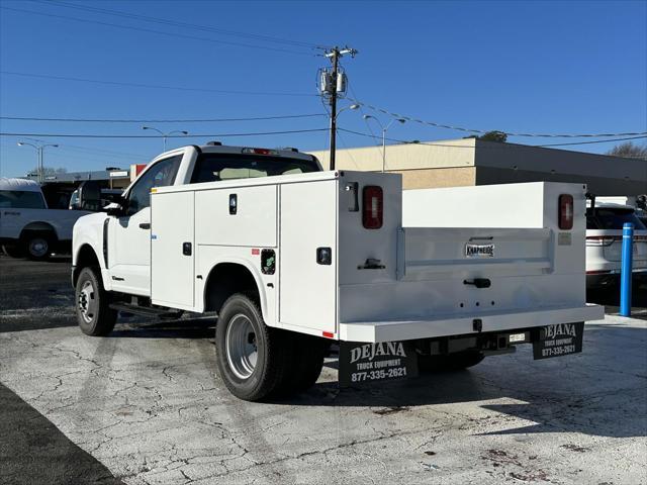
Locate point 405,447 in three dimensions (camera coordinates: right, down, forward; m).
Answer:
(0.58, 1.45, 4.77)

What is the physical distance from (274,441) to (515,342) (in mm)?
2056

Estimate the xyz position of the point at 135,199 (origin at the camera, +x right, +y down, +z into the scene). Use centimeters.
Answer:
(-216, -49, 775)

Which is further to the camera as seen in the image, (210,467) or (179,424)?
(179,424)

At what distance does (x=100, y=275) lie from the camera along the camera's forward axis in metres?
8.46

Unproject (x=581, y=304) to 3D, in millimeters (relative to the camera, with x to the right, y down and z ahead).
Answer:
(2218, 534, 5781)

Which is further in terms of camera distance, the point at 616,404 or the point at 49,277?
the point at 49,277

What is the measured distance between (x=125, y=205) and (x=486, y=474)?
522 centimetres

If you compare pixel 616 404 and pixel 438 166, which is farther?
pixel 438 166

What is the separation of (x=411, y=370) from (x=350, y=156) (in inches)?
2139

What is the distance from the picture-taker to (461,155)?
49875 millimetres

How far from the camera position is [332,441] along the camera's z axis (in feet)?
16.0

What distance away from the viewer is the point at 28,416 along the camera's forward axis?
17.4 feet

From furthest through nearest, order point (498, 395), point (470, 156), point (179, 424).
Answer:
point (470, 156), point (498, 395), point (179, 424)

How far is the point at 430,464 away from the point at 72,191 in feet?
75.5

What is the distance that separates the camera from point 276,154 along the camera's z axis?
299 inches

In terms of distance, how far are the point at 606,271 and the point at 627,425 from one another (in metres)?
6.84

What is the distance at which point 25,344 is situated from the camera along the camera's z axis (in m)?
8.19

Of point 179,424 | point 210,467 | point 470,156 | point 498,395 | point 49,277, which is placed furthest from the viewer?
point 470,156

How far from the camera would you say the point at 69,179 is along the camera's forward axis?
7781 cm

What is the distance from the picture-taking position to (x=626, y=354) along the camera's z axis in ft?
26.8

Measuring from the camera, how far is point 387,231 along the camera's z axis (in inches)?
186

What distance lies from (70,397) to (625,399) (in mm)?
4981
